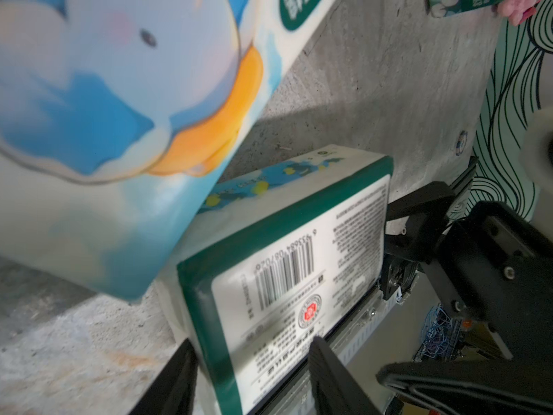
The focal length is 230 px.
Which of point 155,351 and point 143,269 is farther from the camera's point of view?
point 155,351

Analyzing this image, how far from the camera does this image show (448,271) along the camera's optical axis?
200mm

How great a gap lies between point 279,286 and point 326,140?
130mm

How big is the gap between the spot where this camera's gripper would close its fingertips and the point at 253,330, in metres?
0.008

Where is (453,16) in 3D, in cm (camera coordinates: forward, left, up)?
(29.4, -20.2, 20.5)

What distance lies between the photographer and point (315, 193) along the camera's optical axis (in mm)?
108

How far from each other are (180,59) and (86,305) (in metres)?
0.111

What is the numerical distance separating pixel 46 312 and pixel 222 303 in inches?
3.24

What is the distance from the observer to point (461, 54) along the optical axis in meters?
0.341

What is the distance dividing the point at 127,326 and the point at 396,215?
0.656ft

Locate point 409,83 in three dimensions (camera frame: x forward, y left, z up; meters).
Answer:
(0.262, -0.138, 0.122)

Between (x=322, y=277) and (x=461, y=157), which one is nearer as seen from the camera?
(x=322, y=277)

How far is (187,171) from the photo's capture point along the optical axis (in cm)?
6.0

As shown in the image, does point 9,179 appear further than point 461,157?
No

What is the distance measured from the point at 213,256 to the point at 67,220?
0.132 feet

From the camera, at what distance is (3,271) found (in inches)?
3.06

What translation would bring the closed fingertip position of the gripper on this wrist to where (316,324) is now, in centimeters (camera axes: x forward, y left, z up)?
(3.0, -3.0, -0.6)

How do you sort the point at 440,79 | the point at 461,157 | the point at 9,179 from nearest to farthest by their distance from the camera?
the point at 9,179
the point at 440,79
the point at 461,157

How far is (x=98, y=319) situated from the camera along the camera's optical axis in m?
0.105

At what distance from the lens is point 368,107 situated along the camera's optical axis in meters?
0.221

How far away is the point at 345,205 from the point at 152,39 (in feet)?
0.317

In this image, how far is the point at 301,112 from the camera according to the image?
164 mm

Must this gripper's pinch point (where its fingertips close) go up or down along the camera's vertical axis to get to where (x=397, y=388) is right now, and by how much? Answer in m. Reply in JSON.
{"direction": "down", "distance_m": 0.039}

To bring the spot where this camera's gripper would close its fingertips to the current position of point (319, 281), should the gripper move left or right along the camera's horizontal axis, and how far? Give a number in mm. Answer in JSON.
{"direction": "right", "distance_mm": 30}

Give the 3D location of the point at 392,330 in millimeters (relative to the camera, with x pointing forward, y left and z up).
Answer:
(459, -217, -218)

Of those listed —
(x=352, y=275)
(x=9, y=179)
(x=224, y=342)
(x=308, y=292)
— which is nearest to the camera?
(x=9, y=179)

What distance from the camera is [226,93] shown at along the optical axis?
62mm
